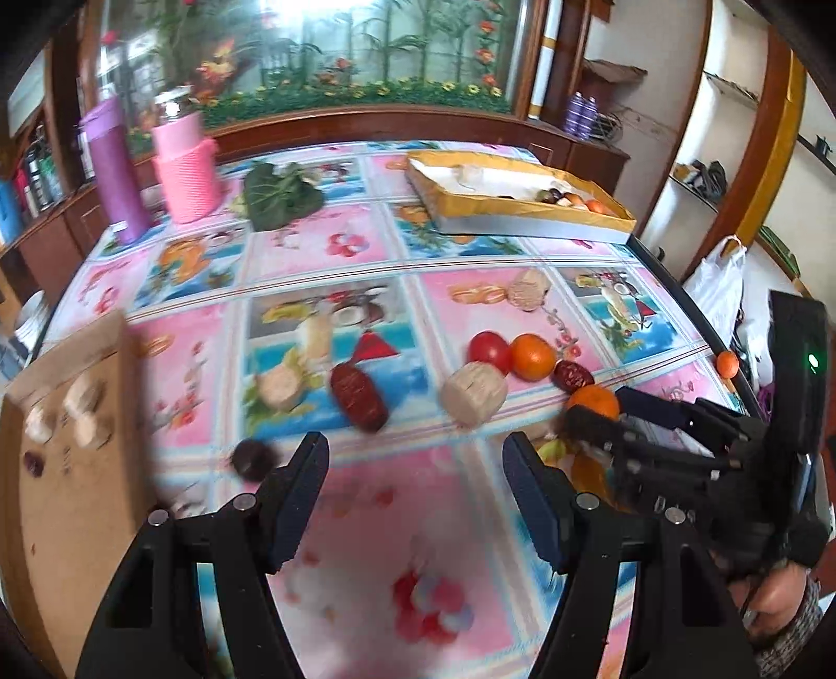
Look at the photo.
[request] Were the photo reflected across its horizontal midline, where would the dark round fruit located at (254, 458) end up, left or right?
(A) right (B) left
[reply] B
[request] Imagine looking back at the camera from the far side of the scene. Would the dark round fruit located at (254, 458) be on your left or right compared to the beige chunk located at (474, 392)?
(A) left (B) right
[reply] B
